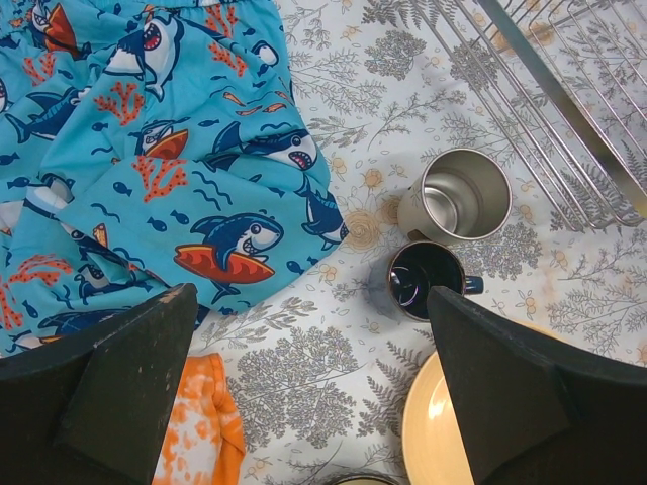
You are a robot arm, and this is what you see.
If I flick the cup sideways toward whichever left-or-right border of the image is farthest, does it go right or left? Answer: left
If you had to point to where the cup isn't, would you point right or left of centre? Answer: left
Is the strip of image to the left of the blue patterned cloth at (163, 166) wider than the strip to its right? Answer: no
